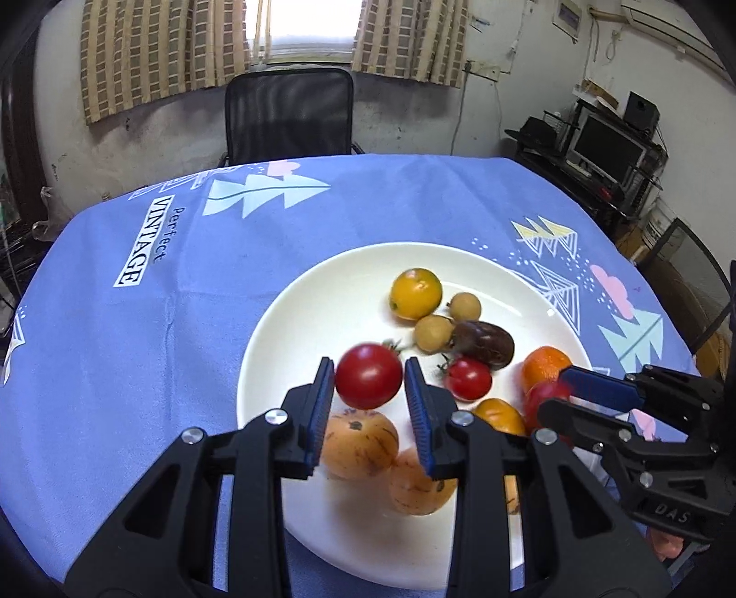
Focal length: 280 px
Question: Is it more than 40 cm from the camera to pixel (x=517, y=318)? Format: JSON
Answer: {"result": false}

